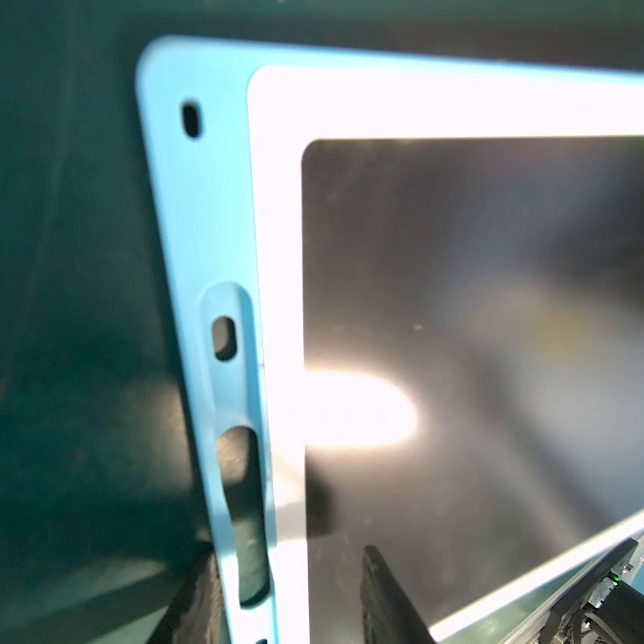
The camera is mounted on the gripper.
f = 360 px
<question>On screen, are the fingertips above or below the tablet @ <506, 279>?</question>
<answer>Below.</answer>
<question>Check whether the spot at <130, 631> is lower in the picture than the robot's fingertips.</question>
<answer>Yes.</answer>
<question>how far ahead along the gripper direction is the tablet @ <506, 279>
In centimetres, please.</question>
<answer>3.3 cm.</answer>
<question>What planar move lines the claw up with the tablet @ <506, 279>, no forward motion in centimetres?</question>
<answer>Right: 5.9 cm and up: 5.8 cm.</answer>
